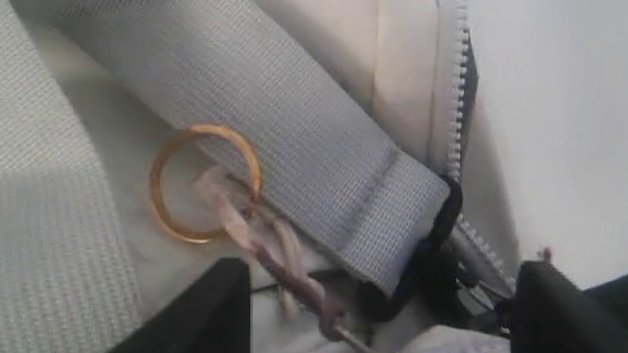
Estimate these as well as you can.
**Which side edge of the frame is the black buckle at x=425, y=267 farthest from: right or left?**
left

**If the black buckle swapped spots with whatever lies at the centre of the frame, would the centre item head right or left?**
right

